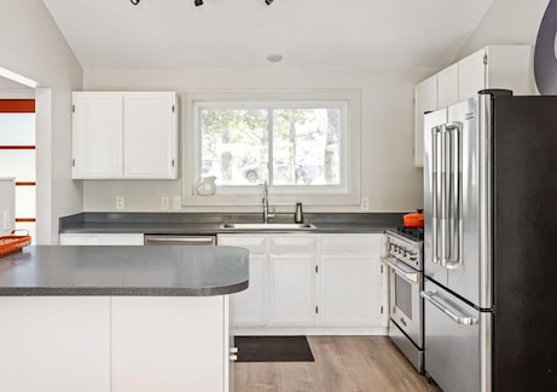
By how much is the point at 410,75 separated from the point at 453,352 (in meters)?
2.64

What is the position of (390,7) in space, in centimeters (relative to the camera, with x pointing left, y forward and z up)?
(-80, 385, 134)

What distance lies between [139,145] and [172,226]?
72cm

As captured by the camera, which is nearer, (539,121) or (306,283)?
(539,121)

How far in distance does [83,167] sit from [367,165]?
7.92ft

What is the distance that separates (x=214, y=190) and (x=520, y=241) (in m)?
2.72

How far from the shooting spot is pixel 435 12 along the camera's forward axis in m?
3.91

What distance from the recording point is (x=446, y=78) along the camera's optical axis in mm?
3874

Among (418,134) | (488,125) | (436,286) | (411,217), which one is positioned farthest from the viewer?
(418,134)

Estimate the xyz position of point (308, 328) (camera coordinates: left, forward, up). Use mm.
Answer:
(-233, 4148, -1033)

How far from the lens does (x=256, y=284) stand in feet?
13.3

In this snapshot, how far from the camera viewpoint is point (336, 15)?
392 centimetres

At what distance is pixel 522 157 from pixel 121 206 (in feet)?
10.9

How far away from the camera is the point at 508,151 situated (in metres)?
2.41

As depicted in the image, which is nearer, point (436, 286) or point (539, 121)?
point (539, 121)

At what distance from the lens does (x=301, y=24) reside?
402cm

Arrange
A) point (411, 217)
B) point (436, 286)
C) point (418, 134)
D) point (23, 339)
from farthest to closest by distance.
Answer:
point (418, 134), point (411, 217), point (436, 286), point (23, 339)

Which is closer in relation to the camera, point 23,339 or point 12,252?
point 23,339

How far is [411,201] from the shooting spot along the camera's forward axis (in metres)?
4.67

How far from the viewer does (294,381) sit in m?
3.23

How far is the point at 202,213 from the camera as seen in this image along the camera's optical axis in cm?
461

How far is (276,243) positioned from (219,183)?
944 millimetres

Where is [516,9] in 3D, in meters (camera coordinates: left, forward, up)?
(-1.52, 3.51, 1.20)
